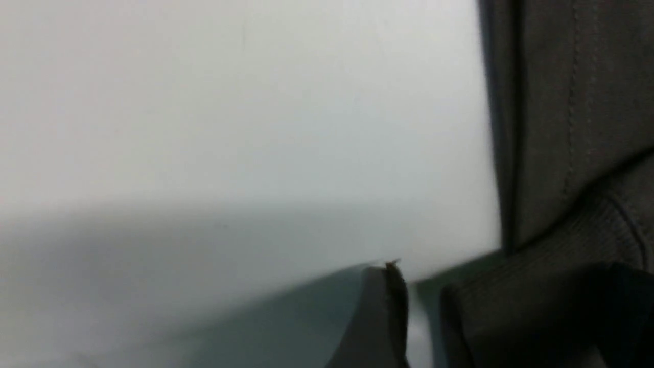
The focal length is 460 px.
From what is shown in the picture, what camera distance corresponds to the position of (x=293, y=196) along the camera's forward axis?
11.7cm

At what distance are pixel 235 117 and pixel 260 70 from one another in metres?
0.01

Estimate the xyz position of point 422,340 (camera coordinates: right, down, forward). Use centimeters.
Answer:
(1.7, 2.8, 8.6)

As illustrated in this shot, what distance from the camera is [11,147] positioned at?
10.4 centimetres

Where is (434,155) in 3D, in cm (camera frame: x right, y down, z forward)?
(2.8, -0.9, 12.3)

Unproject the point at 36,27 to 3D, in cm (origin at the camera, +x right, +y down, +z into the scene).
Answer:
(-6.4, -3.6, 10.2)

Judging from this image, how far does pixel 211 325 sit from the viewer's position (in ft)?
0.38

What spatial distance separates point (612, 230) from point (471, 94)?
53 mm

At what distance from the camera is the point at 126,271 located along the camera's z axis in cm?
11.2

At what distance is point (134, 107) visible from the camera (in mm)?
108

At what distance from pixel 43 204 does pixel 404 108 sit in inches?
3.52

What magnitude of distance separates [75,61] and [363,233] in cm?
7.9

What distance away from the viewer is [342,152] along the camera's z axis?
0.12m

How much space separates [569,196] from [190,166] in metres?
0.10

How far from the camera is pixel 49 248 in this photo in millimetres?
108

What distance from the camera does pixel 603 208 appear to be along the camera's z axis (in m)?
0.12

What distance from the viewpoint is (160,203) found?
0.365 feet
